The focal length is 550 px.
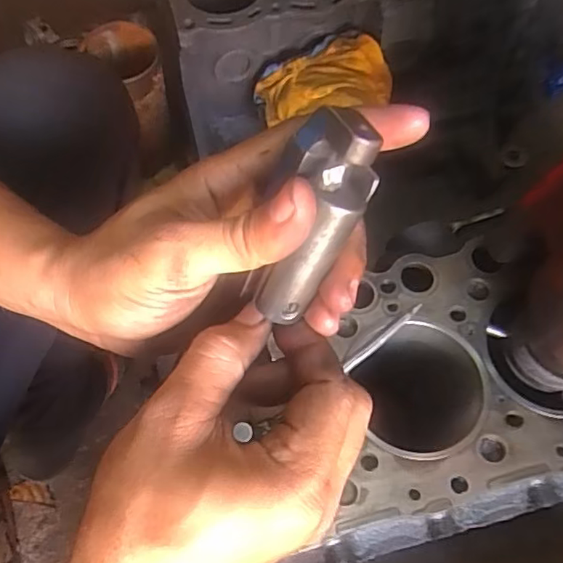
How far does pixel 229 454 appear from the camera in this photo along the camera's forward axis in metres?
0.186

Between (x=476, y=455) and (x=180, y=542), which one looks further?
(x=476, y=455)

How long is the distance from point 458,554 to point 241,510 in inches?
22.12

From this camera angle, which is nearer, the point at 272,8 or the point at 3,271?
the point at 3,271

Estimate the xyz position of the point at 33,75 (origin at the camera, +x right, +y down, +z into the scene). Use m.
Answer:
(-0.164, -0.134, 0.358)

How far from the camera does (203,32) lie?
595mm

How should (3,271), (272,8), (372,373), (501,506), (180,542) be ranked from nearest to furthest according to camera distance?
1. (180,542)
2. (3,271)
3. (501,506)
4. (372,373)
5. (272,8)

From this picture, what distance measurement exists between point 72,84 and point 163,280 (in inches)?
8.88

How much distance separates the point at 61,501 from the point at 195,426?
55.1 cm

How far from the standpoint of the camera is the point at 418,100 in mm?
767

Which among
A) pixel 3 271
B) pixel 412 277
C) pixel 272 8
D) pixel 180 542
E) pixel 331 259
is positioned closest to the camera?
pixel 180 542

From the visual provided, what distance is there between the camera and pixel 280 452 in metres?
0.184

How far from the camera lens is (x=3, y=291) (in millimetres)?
250

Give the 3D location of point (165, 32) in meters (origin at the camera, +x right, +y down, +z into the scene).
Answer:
(-0.195, -0.401, 0.916)

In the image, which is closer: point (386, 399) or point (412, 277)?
point (412, 277)

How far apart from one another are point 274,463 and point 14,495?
1.928 ft

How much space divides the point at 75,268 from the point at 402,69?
59.8cm

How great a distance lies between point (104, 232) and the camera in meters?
0.215

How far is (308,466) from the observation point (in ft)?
0.599

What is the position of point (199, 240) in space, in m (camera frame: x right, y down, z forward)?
(-0.030, -0.014, 0.194)

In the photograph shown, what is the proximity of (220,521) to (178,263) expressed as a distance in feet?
0.290

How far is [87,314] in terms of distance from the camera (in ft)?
0.705

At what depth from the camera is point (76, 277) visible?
0.215 metres
